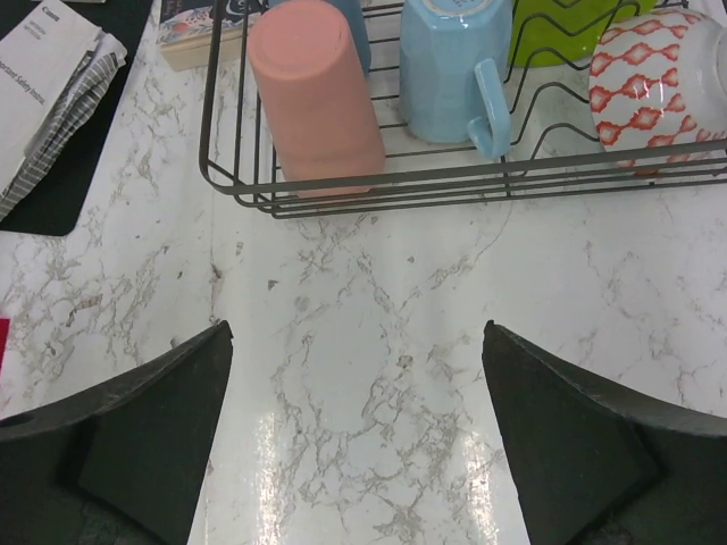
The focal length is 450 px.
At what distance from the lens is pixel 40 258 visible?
0.410m

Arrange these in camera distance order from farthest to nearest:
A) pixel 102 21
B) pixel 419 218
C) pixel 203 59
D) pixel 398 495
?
pixel 102 21, pixel 203 59, pixel 419 218, pixel 398 495

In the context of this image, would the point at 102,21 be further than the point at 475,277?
Yes

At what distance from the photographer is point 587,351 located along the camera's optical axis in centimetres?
32.8

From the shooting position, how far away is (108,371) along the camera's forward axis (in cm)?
37.0

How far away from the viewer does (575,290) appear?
342 mm

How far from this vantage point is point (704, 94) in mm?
265

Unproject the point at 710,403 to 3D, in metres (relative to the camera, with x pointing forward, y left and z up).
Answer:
(0.309, -0.246, -0.092)

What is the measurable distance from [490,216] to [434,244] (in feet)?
0.171

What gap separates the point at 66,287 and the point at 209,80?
9.46 inches

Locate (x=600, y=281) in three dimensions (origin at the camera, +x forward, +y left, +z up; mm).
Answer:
(342, -185, -6)

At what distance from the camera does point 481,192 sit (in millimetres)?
368

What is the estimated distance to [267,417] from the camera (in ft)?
1.128

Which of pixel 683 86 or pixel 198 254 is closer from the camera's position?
pixel 683 86

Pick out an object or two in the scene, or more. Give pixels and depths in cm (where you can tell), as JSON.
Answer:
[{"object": "bare table", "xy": [375, 284], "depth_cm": 36.3}, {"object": "blue mug", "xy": [449, 69], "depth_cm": 29.0}, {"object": "pink cup", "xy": [311, 98], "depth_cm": 26.3}, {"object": "dish rack", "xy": [477, 181]}]

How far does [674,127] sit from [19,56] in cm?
61.9

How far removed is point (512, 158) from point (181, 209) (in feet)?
0.979

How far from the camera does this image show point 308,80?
252mm
